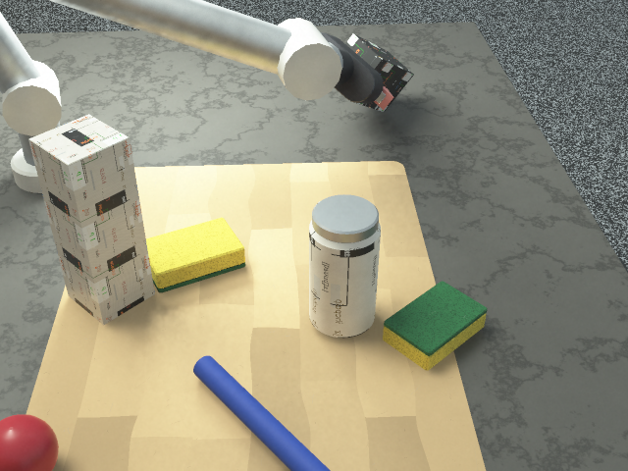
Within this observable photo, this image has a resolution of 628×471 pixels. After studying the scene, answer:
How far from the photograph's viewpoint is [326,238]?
2.565 ft

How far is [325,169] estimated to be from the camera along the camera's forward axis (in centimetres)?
113.7

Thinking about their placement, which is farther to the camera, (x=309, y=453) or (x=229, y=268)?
(x=229, y=268)

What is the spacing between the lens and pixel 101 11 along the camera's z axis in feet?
2.974

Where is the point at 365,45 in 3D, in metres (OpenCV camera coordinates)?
(0.076, -0.281, 1.145)

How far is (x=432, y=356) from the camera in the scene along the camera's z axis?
2.664 ft

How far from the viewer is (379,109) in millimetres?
1253

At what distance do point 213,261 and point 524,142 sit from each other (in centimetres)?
55.2

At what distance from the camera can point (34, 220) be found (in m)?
1.037

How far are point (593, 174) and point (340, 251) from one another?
6.611 ft

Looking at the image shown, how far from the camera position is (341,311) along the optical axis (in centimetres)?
83.0

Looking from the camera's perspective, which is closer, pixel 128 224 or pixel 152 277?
pixel 128 224

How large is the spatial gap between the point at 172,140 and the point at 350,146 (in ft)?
0.908

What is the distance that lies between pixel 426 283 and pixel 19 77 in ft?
1.903

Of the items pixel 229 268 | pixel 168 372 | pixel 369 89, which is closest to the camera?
pixel 168 372

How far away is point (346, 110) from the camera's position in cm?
128.2

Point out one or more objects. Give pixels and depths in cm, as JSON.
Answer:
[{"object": "ball", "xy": [20, 445], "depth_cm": 67.1}, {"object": "jar", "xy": [343, 265], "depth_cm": 79.1}, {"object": "sponge", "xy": [434, 325], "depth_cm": 83.7}]

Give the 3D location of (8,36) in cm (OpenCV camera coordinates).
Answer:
(-38.4, -24.9, 97.3)
